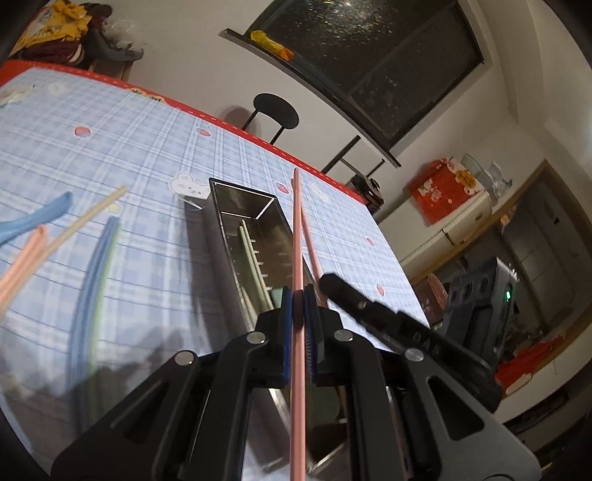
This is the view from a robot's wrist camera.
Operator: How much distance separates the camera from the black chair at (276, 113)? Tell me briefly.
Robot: Approximately 0.958 meters.
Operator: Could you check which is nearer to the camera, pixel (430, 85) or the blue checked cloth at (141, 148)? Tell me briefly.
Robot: The blue checked cloth at (141, 148).
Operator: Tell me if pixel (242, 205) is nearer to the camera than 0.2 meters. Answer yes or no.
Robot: no
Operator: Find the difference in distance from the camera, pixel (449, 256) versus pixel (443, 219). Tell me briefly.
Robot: Estimated 0.256 meters.
